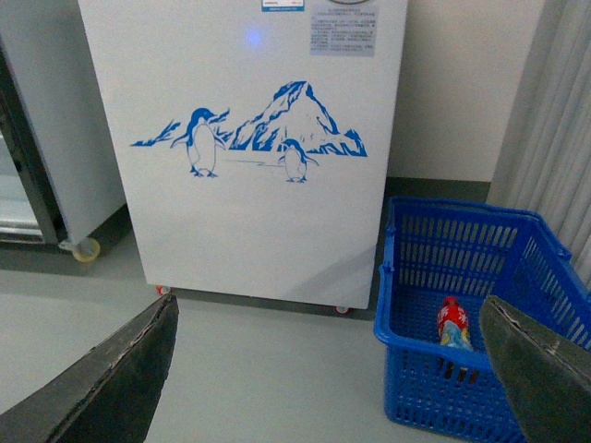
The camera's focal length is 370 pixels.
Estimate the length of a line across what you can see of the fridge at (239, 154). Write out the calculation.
Physical span ~ 52.2 cm
Edges: (115, 154), (388, 154)
Apparent span = 388 - 115 = 273 px
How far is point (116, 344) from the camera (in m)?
0.078
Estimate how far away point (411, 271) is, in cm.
90.7
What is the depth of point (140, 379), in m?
0.080
